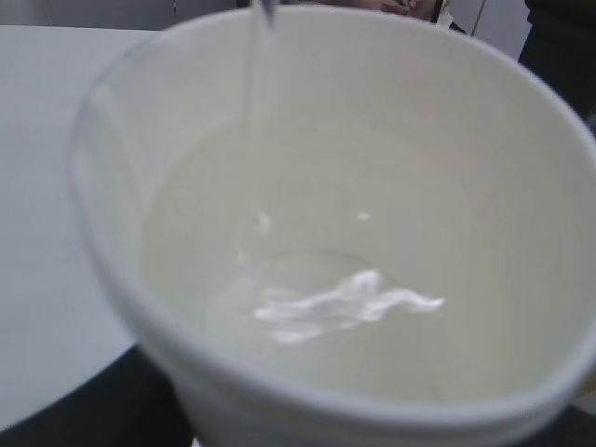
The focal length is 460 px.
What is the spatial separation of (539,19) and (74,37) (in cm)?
50.2

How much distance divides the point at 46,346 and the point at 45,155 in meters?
0.189

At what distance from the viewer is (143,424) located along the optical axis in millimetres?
67

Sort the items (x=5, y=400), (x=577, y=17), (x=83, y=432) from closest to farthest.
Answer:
(x=83, y=432)
(x=5, y=400)
(x=577, y=17)

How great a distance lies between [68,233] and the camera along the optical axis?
31.7cm

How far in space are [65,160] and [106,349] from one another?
0.190m

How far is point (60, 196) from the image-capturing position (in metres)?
0.343

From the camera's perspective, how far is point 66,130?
408mm

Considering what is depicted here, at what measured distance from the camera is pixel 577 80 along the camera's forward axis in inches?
14.80

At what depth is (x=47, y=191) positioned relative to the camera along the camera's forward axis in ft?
1.134

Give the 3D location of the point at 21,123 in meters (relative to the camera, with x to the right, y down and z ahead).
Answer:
(-0.244, -0.075, 0.409)

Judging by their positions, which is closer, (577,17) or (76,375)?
(76,375)

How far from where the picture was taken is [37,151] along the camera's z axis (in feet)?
1.252

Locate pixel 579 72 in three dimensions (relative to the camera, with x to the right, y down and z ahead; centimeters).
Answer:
(22.6, -10.9, 37.1)

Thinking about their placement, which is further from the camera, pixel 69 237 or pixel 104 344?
pixel 69 237

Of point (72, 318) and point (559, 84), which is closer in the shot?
point (72, 318)

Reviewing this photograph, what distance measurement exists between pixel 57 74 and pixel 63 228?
0.791ft

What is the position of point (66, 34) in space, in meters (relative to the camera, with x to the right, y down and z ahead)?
(-0.281, -0.210, 0.561)

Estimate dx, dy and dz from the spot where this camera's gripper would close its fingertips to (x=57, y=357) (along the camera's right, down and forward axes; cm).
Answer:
(-13.1, 4.8, 12.6)

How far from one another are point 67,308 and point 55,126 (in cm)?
21.0

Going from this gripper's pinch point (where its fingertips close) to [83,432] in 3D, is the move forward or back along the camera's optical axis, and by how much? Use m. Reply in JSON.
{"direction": "back", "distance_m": 0.057}

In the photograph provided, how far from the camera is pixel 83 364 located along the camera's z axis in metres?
0.245

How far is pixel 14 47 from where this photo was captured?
0.520 metres

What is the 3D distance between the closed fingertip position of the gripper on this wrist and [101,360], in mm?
174

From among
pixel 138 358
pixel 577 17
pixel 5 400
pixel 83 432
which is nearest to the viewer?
pixel 83 432

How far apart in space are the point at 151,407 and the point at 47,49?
56.4cm

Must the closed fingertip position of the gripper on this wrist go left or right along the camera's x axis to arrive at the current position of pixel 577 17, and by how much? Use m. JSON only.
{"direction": "right", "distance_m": 0.212}
